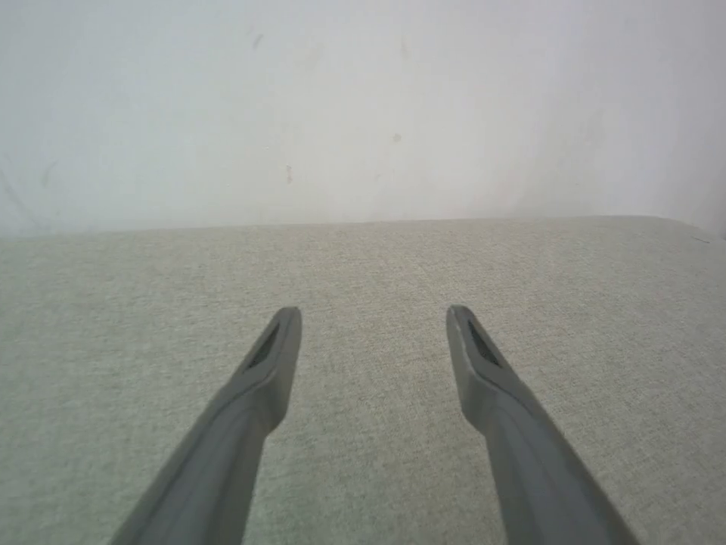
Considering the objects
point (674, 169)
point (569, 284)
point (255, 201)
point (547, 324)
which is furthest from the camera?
point (674, 169)

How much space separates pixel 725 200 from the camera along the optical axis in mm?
734

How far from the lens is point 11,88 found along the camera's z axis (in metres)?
0.32

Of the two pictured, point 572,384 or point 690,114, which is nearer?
point 572,384

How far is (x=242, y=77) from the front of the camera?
359 millimetres

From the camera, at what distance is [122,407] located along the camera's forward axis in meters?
0.16

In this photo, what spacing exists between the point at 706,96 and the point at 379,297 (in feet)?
2.28

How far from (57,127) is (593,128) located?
64.3 cm

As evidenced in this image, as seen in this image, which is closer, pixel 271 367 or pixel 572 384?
pixel 271 367

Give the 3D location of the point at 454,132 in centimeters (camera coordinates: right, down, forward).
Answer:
(11.5, -17.6, 45.7)

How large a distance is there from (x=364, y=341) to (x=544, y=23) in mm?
436

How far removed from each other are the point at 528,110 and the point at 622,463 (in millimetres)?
445

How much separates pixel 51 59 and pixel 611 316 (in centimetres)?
47.9

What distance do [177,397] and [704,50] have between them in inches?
29.98

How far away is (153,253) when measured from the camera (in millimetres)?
261

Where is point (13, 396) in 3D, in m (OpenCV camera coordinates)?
(-0.144, 0.051, 0.158)

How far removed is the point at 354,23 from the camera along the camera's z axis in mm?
354

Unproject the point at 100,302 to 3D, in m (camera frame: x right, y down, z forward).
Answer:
(-0.144, 0.016, 0.211)

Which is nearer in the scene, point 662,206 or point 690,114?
point 690,114

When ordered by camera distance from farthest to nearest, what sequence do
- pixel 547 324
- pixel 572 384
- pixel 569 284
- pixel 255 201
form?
pixel 255 201 > pixel 569 284 > pixel 547 324 > pixel 572 384

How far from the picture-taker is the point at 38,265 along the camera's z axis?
0.24 metres

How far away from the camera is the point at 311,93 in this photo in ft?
1.26

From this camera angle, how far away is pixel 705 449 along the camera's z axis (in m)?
0.16
